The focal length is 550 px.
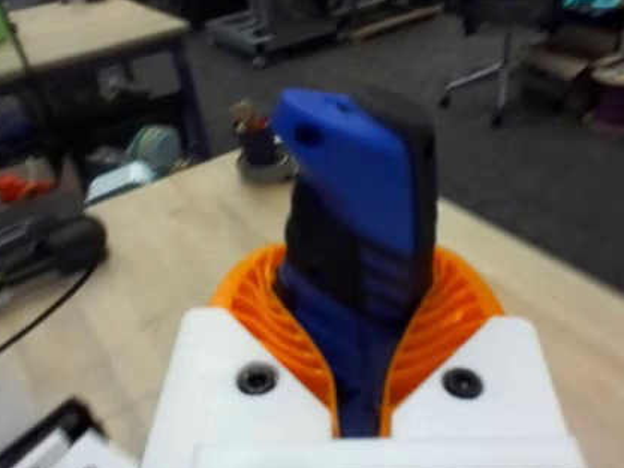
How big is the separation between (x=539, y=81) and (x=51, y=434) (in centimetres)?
308.7

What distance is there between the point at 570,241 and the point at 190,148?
1.654m

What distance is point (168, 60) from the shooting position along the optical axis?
13.545 feet

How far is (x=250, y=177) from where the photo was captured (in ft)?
3.228

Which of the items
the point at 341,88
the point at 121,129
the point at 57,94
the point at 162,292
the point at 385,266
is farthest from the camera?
the point at 341,88

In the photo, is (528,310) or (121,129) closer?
(528,310)

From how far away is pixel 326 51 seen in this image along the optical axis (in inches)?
157.76

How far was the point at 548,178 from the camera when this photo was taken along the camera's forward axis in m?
2.398

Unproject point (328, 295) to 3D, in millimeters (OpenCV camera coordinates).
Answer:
(5, 18, 162)

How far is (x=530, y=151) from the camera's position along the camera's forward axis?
2.601 metres

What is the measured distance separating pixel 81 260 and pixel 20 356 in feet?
0.517

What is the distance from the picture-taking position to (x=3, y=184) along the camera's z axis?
46.70 inches

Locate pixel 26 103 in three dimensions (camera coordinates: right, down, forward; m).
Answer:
(-1.355, -0.620, 2.684)

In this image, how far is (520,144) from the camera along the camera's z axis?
2681mm

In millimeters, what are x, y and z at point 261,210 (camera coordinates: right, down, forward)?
(-84, -40, 918)

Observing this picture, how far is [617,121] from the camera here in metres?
2.701

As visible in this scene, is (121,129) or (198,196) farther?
(121,129)

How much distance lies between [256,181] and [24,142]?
2170 mm

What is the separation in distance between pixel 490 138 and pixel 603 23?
904 mm

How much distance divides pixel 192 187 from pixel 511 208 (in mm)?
1635

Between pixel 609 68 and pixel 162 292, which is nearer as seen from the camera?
pixel 162 292

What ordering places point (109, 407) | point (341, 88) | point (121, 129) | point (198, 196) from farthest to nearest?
point (341, 88) → point (121, 129) → point (198, 196) → point (109, 407)

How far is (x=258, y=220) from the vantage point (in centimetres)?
89.3
